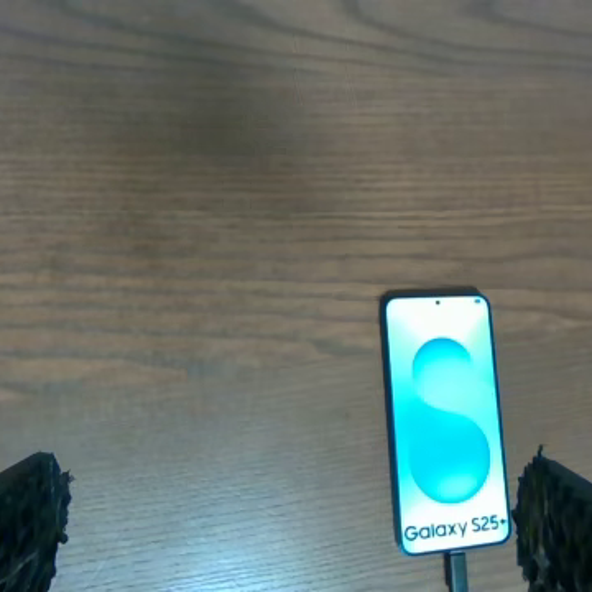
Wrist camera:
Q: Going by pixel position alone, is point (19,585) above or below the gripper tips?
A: Point (19,585) appears below the gripper tips in the picture.
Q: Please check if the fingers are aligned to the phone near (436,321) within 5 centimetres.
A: no
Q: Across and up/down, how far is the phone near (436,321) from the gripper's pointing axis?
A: It's 89 millimetres to the right and 92 millimetres down.
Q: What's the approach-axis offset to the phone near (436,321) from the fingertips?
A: 228 millimetres ahead.
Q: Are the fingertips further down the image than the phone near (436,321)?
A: Yes.
